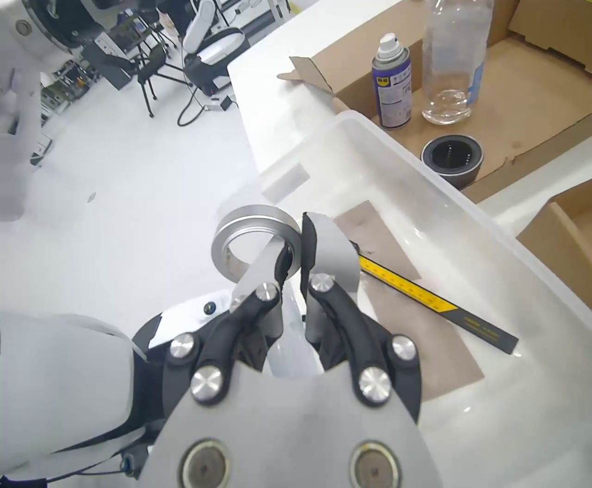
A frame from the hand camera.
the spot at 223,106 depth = 79 inches
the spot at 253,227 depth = 5 inches
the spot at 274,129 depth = 17 inches
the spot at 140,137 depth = 96 inches
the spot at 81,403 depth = 11 inches
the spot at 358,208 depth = 12 inches
